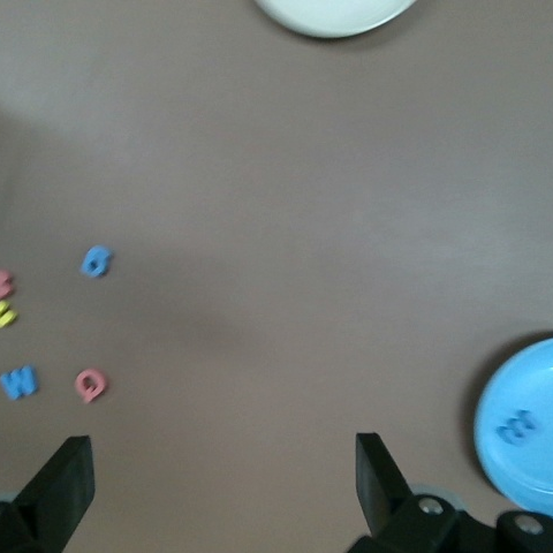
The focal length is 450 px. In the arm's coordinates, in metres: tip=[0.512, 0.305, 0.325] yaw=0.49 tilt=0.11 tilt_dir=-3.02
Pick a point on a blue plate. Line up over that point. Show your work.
Blue plate: at (547, 417)
Going straight down, the gripper lands at: (274, 310)
Error right in the image ≈ 0.288 m
Error up in the image ≈ -0.114 m
Image right, in the arm's axes = (cos(yaw), sin(yaw)) = (cos(0.49), sin(0.49)) = (0.882, 0.471)
Image up, in the arm's axes = (-sin(yaw), cos(yaw)) = (-0.471, 0.882)
Move = error right · image right + error up · image up = 0.288 · (0.882, 0.471) + (-0.114) · (-0.471, 0.882) = (0.308, 0.035) m
New position = tip + move = (0.512, 0.305) + (0.308, 0.035) = (0.820, 0.340) m
Length of the move = √(0.308² + 0.035²) = 0.310 m
Already lined up (within 0.02 m)? 0.310 ≥ 0.02, so no
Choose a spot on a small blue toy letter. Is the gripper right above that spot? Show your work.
Small blue toy letter: at (17, 383)
Going straight down, the gripper lands at: (274, 310)
Error right in the image ≈ -0.300 m
Error up in the image ≈ -0.085 m
Image right, in the arm's axes = (cos(yaw), sin(yaw)) = (cos(0.49), sin(0.49)) = (0.882, 0.471)
Image up, in the arm's axes = (-sin(yaw), cos(yaw)) = (-0.471, 0.882)
Move = error right · image right + error up · image up = -0.300 · (0.882, 0.471) + (-0.085) · (-0.471, 0.882) = (-0.225, -0.216) m
New position = tip + move = (0.512, 0.305) + (-0.225, -0.216) = (0.287, 0.089) m
Length of the move = √((-0.225)² + (-0.216)²) = 0.312 m
Lined up (within 0.02 m)? 0.312 ≥ 0.02, so no
